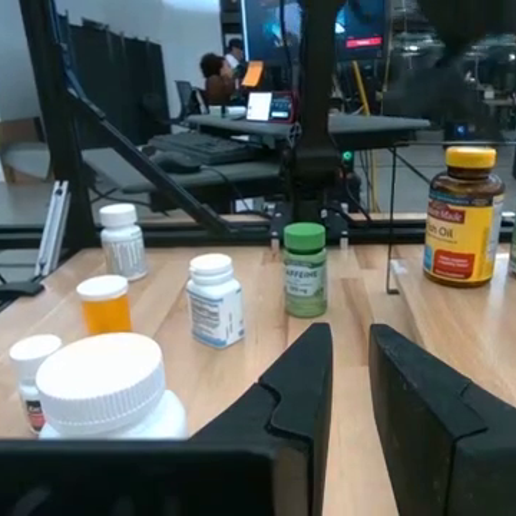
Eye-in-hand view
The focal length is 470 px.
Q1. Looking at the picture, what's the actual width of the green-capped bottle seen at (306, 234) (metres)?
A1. 0.043 m

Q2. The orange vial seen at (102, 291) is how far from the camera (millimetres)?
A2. 426 mm

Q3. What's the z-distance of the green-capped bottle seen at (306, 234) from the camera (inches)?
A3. 19.1 in

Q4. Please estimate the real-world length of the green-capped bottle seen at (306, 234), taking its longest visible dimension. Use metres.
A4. 0.104 m

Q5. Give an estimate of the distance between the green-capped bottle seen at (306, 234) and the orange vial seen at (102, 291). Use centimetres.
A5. 20.3 cm

